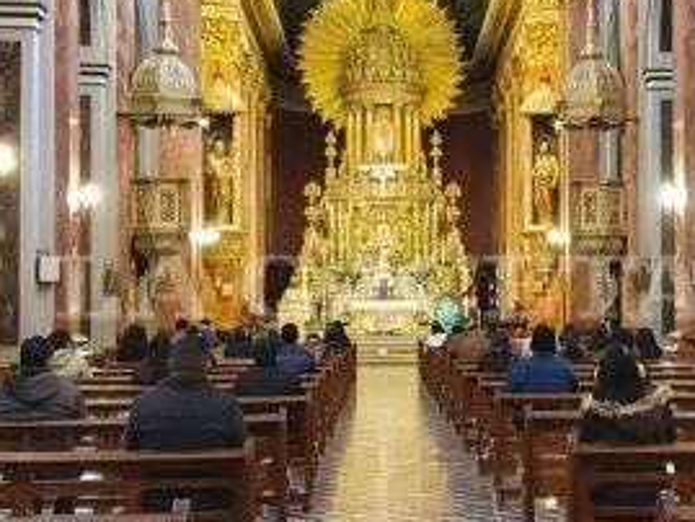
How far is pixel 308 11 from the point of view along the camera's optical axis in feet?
150

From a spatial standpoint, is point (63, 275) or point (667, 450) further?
point (63, 275)

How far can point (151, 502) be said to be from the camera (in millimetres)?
6850

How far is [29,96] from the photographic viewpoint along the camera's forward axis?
15.7m

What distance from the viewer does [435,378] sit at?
72.9 feet

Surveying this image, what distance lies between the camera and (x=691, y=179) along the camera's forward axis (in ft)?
55.7

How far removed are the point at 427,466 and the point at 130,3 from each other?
10.4 metres

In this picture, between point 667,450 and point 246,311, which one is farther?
point 246,311

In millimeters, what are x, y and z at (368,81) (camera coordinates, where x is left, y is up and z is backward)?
(-507, 4320, -39202)

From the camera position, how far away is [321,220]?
125 ft

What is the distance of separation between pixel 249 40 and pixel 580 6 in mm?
10552

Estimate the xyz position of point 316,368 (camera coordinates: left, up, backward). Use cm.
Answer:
(31, -110, -1664)

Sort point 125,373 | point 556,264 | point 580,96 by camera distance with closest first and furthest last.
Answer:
point 125,373
point 580,96
point 556,264

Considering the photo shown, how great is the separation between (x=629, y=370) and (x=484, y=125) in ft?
127

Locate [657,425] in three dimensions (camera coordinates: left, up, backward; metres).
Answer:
(-1.36, -0.72, -7.09)

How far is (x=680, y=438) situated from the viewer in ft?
28.8

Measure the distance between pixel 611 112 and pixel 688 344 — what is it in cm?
560

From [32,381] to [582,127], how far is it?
14.8 meters

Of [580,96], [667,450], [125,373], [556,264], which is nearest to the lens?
[667,450]

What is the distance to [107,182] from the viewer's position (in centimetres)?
1966

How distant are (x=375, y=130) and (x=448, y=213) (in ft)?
9.05

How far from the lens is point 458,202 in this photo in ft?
144

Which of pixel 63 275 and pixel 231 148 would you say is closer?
pixel 63 275
